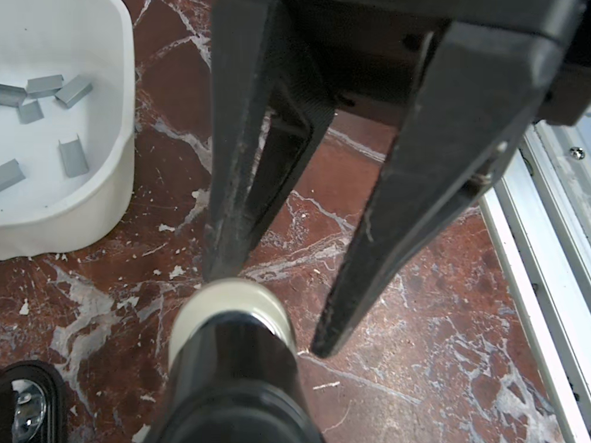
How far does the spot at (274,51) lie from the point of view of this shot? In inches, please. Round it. 4 inches, roughly.
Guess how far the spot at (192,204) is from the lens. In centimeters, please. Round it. It's about 25 centimeters away.
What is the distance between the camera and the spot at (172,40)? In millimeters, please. Depth: 305 millimeters.
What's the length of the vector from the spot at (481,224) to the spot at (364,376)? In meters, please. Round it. I'd say 0.13 meters.
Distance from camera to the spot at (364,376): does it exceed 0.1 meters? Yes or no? yes
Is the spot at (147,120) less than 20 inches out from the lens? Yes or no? yes
